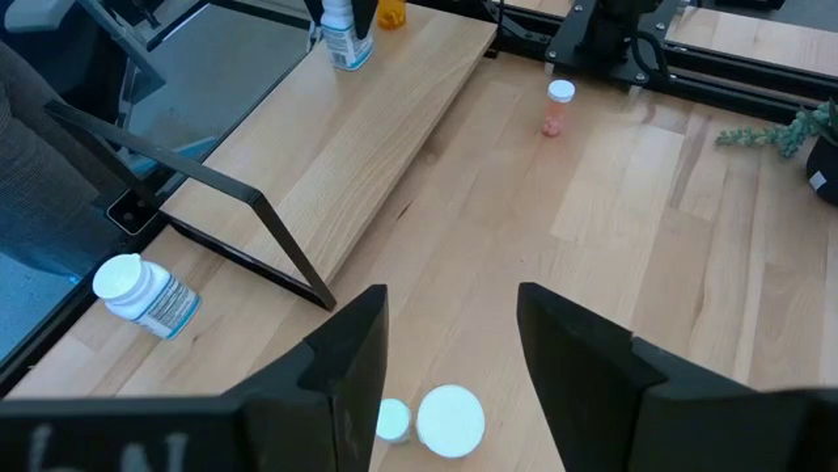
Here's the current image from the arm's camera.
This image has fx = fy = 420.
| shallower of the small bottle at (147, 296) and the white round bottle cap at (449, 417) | the white round bottle cap |
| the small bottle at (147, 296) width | 4.9cm |
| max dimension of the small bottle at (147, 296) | 8.8cm |
